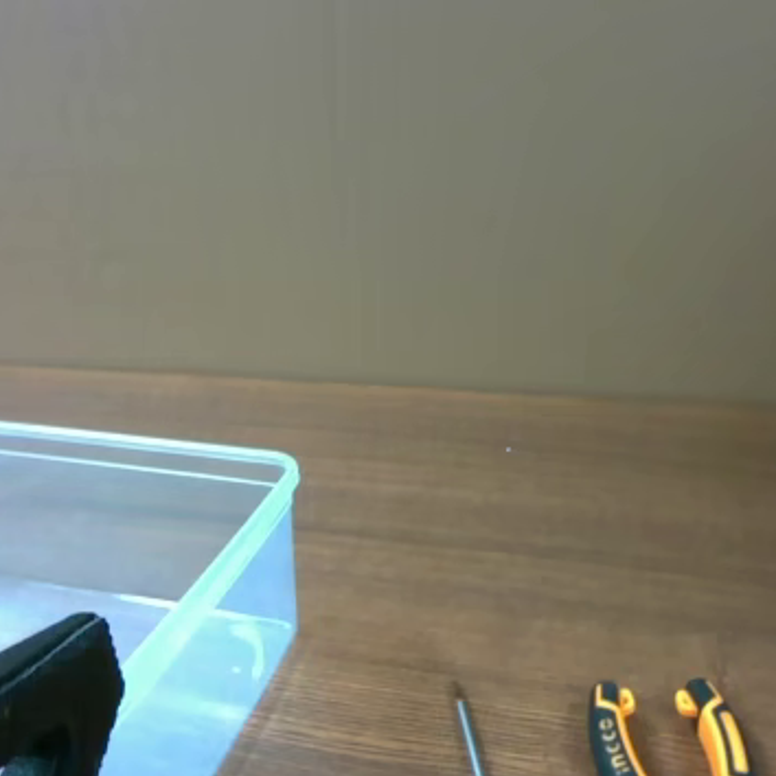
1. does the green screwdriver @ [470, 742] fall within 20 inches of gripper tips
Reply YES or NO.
YES.
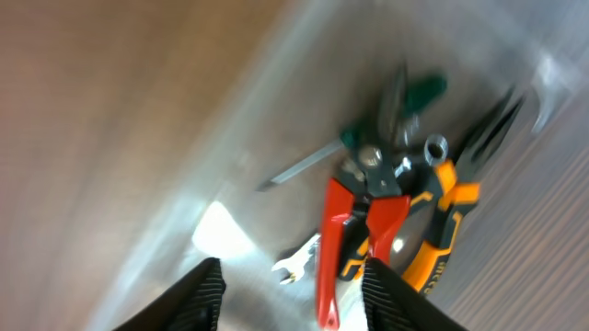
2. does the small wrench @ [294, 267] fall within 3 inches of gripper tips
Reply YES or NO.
NO.
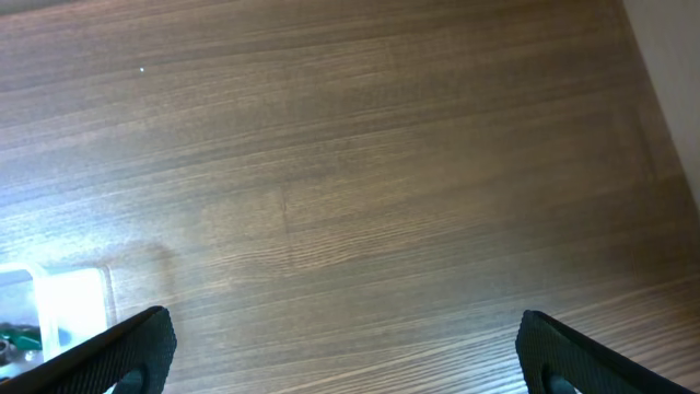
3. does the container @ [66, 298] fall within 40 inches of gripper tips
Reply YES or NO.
YES.
